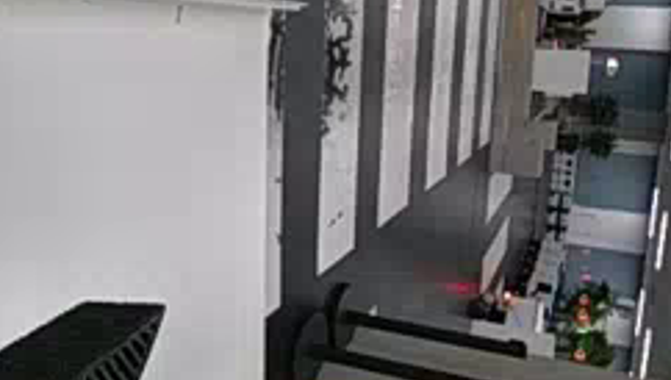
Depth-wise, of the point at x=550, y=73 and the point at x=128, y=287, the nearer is the point at x=128, y=287.
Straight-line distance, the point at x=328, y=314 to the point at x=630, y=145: 41.2 feet.
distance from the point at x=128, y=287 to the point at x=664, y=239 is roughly 41.4 feet
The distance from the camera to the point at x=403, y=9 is 10.6 feet.
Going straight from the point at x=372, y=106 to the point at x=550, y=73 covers 19.7 feet.
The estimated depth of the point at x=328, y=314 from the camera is 9.3 feet.
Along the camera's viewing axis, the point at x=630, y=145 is 43.5 feet out.
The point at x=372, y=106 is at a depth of 9.9 feet.
